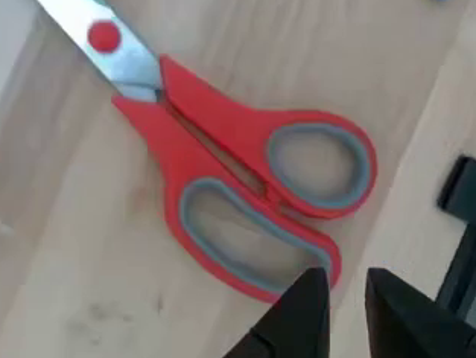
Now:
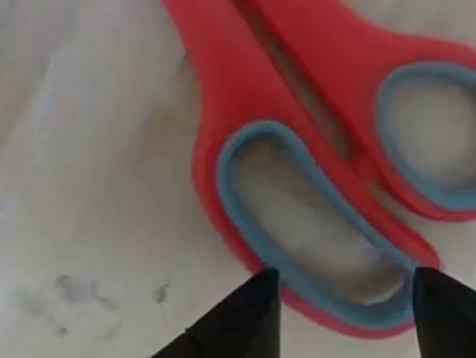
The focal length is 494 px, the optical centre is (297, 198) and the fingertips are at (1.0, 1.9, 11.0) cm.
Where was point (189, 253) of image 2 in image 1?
[171, 274]
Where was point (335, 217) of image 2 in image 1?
[263, 231]
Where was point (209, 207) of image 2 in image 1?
[182, 240]
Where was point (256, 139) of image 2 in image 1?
[200, 191]
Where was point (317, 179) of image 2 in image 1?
[245, 209]
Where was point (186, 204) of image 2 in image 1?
[164, 241]
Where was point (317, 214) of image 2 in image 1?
[252, 232]
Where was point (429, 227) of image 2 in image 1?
[323, 223]
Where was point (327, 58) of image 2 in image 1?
[232, 134]
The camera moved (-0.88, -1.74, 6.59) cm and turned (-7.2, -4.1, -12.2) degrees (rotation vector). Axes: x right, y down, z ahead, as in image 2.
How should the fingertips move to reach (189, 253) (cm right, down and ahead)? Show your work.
Match in image 1: (171, 274)
Lens distortion: small
Without the rotation = (171, 274) rotated by (7.2, 4.1, 12.2) degrees = (202, 187)
Disparity in y = 187 - 253 = -66 px
Pixels from centre = 187 - 198 = -11 px
Depth = (focal length * move down - pixels from centre * move ahead) / disparity = (494 * (-1.74) - (-11) * 6.59) / (-66) = (-859.56 - (-72.49)) / (-66) = -787.07 / (-66) = 11.9 cm
Right of the camera = (x - centre x) * depth / focal length = (189 - 297) * 11.9 / 494 = -2.6 cm
Down from the camera = (y - centre y) * depth / focal length = (253 - 198) * 11.9 / 494 = 1.3 cm
Offset = (right, down, depth) - fingertips = (-2.6, 1.3, 11.9) - (1.0, 1.9, 11.0) = (-3.6, -0.6, 0.9) cm
If I closed now, would that point be between the fingertips? maybe
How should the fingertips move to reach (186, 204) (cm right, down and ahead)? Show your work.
Match in image 1: (164, 241)
Lens distortion: small
Without the rotation = (164, 241) rotated by (7.2, 4.1, 12.2) degrees = (202, 154)
Disparity in y = 154 - 204 = -50 px
Pixels from centre = 154 - 198 = -44 px
Depth = (focal length * move down - pixels from centre * move ahead) / disparity = (494 * (-1.74) - (-44) * 6.59) / (-50) = (-859.56 - (-289.96)) / (-50) = -569.6 / (-50) = 11.4 cm
Right of the camera = (x - centre x) * depth / focal length = (186 - 297) * 11.4 / 494 = -2.6 cm
Down from the camera = (y - centre y) * depth / focal length = (204 - 198) * 11.4 / 494 = 0.1 cm
Offset = (right, down, depth) - fingertips = (-2.6, 0.1, 11.4) - (1.0, 1.9, 11.0) = (-3.6, -1.8, 0.4) cm
If I closed now, would that point be between the fingertips? maybe
